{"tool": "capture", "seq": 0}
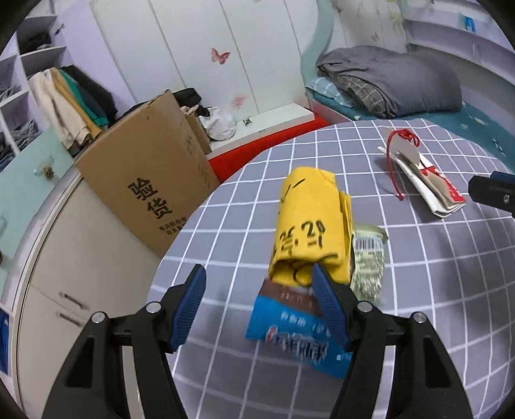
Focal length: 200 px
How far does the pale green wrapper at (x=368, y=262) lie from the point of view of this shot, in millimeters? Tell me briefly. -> Approximately 135 mm.
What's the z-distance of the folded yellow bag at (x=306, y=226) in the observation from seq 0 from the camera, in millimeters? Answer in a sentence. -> Its depth is about 132 mm.
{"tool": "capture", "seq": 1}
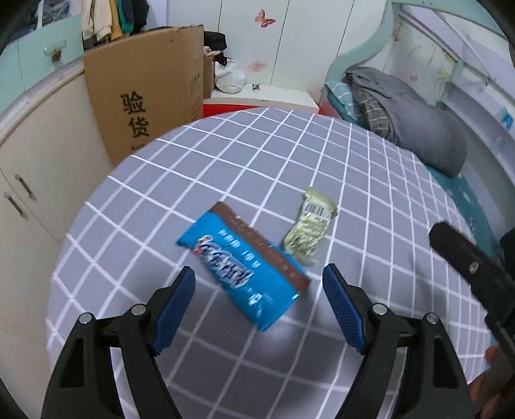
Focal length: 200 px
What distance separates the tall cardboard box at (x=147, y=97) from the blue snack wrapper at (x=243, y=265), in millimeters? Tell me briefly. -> Estimated: 773 mm.
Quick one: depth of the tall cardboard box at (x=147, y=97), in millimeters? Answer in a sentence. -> The camera is 599 mm from the tall cardboard box at (x=147, y=97).
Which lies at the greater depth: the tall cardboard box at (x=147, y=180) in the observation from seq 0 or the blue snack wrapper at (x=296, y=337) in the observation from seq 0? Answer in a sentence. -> The tall cardboard box, it's more distant.
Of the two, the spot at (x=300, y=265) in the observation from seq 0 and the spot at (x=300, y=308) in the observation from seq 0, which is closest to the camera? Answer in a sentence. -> The nearer one is the spot at (x=300, y=308) in the observation from seq 0.
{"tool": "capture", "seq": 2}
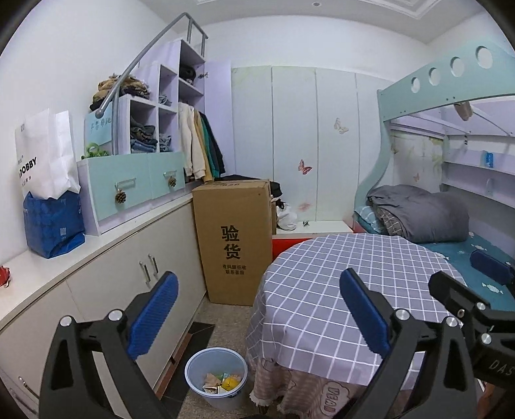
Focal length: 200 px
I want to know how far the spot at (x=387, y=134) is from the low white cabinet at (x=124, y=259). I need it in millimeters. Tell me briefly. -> ~2108 mm
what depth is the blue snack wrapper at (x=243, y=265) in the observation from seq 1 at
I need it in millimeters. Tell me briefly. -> Maybe 122 mm.
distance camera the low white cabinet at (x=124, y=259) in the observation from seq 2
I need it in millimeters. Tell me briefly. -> About 606 mm from the camera.
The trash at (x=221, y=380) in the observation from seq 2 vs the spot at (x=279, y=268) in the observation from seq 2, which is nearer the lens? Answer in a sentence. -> The spot at (x=279, y=268) in the observation from seq 2 is nearer the lens.
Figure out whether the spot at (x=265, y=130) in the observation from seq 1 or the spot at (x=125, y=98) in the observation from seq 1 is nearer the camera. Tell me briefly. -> Closer: the spot at (x=265, y=130) in the observation from seq 1
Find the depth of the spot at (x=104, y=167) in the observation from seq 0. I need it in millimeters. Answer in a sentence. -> The spot at (x=104, y=167) in the observation from seq 0 sits about 607 mm away.
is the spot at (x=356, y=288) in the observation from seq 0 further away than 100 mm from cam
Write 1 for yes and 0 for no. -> 1
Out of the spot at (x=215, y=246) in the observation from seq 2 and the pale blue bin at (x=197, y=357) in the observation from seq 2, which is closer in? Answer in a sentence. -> I'd say the pale blue bin at (x=197, y=357) in the observation from seq 2.
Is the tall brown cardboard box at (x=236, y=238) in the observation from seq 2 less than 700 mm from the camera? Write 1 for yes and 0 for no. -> 0
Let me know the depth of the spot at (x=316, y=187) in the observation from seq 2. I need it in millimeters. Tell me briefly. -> 1766 mm, roughly.
